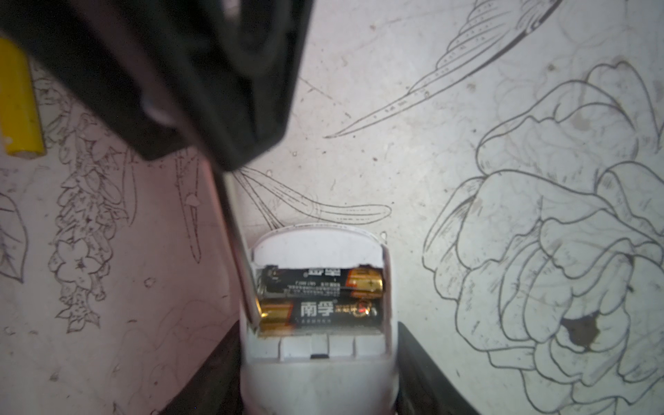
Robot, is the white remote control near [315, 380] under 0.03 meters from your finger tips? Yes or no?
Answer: yes
